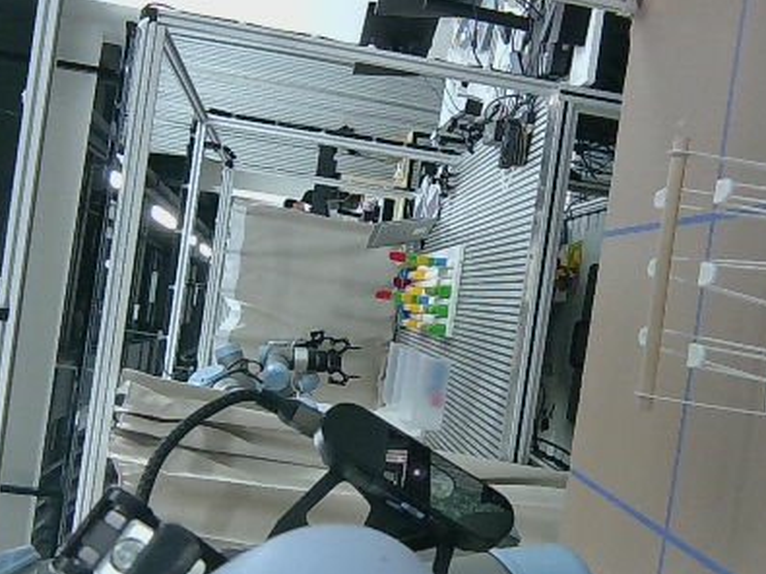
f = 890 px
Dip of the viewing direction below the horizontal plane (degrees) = 5 deg
